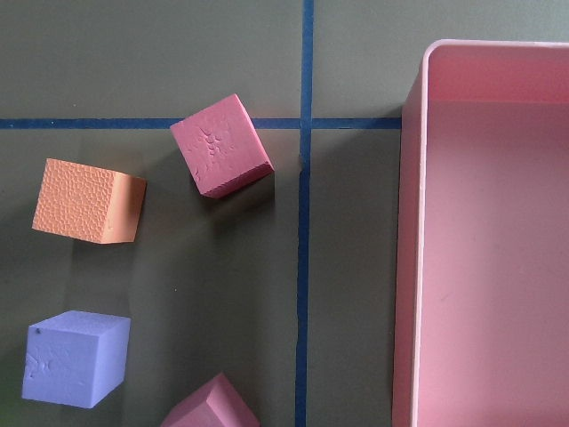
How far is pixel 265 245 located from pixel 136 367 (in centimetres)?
16.8

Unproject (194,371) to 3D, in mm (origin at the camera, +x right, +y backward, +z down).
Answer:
(-85, -383, 148)

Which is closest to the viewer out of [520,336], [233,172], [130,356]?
[233,172]

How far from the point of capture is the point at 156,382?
38.5 cm

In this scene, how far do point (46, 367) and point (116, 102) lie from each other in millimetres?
242

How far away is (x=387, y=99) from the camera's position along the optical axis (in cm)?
37.8

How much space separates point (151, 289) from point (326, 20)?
0.987ft

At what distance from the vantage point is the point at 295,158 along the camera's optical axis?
382 millimetres

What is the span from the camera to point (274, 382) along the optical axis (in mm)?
378

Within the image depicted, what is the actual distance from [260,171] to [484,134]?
8.02 inches

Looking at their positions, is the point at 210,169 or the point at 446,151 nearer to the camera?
the point at 210,169

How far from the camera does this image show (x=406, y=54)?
1.238 feet

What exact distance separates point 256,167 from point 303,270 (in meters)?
0.110

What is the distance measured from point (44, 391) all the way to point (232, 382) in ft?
0.508

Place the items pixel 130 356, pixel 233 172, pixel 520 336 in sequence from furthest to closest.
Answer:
pixel 130 356, pixel 520 336, pixel 233 172

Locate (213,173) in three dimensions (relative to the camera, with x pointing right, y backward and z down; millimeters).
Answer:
(-57, -328, -30)

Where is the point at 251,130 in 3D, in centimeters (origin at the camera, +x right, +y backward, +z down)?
(-2.7, -32.7, -6.5)

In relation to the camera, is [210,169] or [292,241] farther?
[292,241]

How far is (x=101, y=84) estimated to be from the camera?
15.59 inches

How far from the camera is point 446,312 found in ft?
1.203

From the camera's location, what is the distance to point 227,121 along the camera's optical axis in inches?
12.92

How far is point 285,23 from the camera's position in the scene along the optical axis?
0.385 m

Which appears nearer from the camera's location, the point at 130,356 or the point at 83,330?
the point at 83,330
